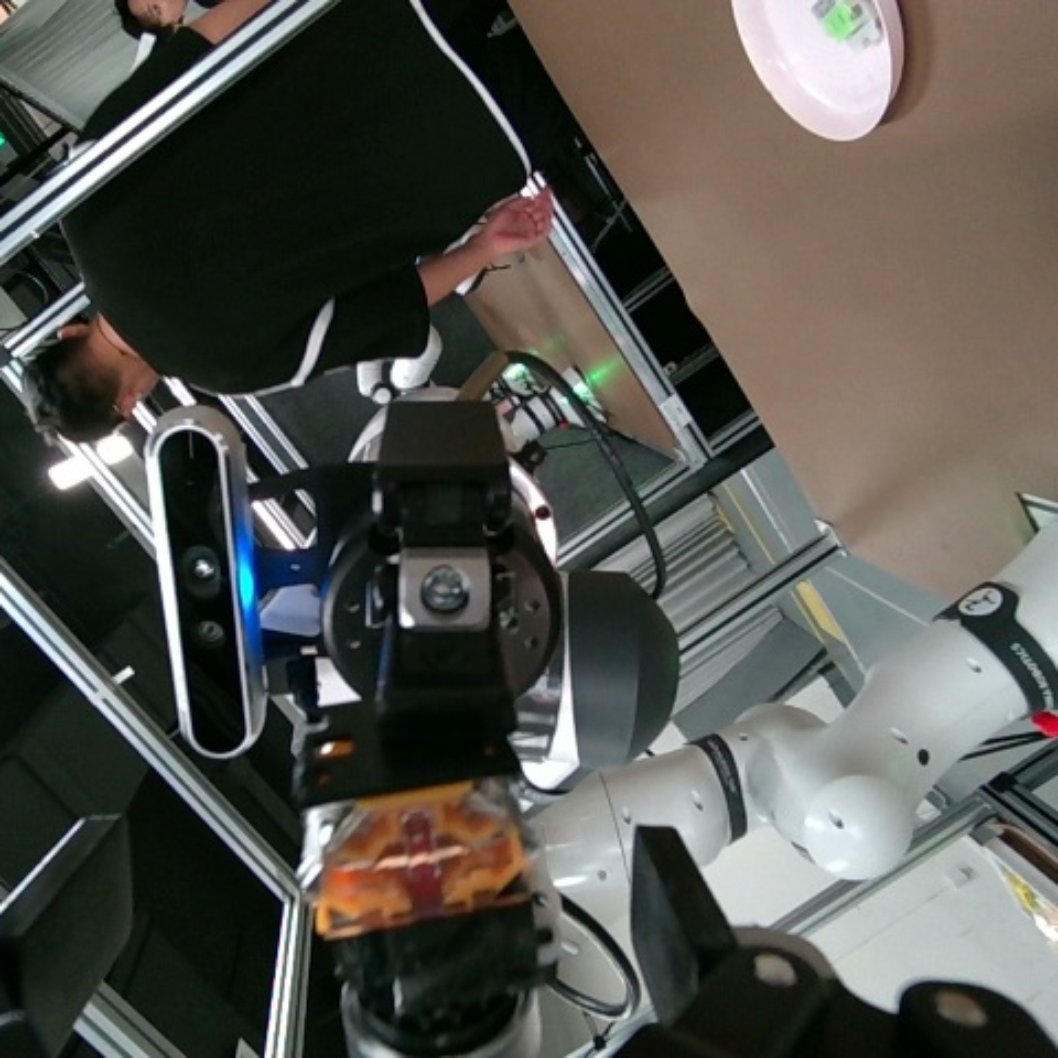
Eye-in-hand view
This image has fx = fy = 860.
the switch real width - 1.1in
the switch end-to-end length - 1.9in
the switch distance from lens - 7.8in
